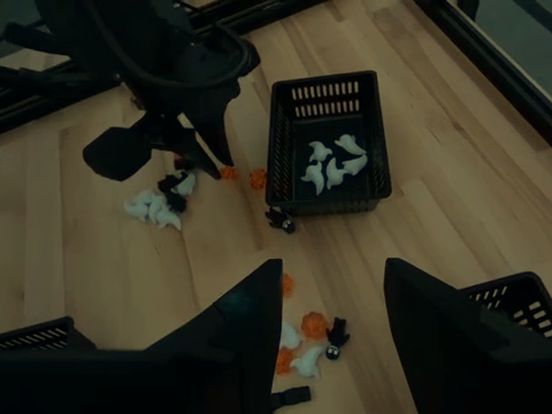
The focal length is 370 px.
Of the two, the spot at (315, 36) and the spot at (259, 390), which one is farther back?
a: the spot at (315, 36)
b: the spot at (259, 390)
a
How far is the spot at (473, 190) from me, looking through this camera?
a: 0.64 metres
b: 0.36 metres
b
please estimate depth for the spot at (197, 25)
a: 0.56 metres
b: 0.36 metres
a
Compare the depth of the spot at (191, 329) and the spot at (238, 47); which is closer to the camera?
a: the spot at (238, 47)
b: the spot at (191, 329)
b
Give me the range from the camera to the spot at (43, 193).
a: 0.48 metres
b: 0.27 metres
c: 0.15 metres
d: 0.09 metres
a
